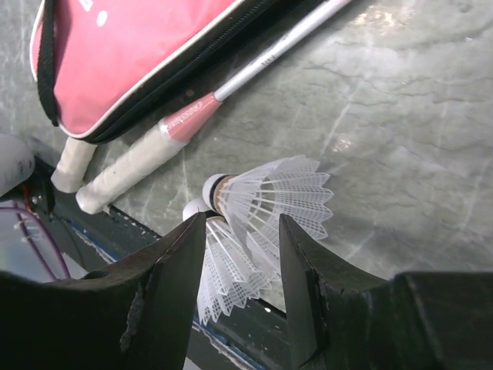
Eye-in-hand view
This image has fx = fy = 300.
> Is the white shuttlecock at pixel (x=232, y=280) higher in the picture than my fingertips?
no
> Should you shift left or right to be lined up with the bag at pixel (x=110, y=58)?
left
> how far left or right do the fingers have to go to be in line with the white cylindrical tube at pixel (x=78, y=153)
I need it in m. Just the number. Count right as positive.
-0.16
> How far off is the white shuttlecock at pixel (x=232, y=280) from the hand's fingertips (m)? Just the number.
0.04
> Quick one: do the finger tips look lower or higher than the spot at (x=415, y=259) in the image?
higher
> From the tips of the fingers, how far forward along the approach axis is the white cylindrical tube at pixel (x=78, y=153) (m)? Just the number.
0.12
